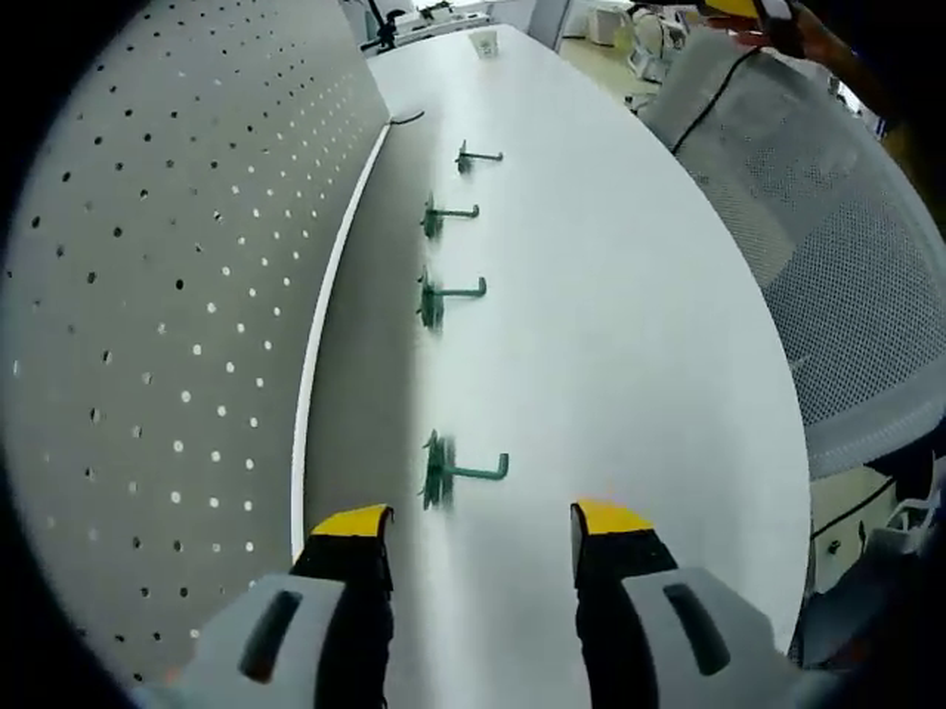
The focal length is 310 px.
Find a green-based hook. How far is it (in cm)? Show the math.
Position in the image: (441, 471)
Edges: (427, 469), (505, 476)
Span in the image = sqrt((505 - 427)**2 + (476 - 469)**2) = 78 px
Real span ~ 4.2 cm
Distance from the camera = focal length * real span / span in the image = 310 * 4.2 / 78 = 16.7 cm
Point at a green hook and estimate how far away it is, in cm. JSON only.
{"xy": [464, 158], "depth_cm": 27.2}
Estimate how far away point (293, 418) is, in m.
0.187
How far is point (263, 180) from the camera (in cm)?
15.5
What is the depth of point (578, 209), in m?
0.224
